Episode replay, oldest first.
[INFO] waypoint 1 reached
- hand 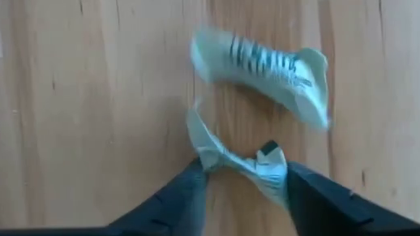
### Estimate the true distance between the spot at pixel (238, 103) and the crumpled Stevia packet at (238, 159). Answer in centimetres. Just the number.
2.1

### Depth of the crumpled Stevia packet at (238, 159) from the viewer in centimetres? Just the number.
9.3

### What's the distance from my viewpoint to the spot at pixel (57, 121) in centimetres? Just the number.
10.7

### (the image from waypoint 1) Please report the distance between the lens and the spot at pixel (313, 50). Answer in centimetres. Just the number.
9.2

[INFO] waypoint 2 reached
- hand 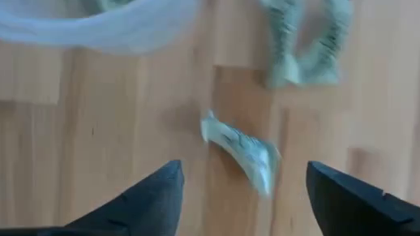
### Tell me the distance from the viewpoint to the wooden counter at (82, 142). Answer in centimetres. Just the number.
15.8

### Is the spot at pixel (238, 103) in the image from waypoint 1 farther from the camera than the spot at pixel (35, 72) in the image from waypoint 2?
No.

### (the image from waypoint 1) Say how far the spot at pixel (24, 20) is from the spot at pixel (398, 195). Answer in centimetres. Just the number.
16.0

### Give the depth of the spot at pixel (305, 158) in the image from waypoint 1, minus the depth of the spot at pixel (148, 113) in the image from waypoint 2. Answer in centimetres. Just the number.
-5.8

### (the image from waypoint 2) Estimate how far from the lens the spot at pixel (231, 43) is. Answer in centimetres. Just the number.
15.9

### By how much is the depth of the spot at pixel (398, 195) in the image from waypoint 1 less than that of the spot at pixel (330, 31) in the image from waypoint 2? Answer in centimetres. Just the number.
5.2

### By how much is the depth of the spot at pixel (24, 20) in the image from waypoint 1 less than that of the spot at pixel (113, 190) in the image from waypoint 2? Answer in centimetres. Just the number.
5.6

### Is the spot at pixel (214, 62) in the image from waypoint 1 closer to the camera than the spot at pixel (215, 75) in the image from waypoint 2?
Yes.

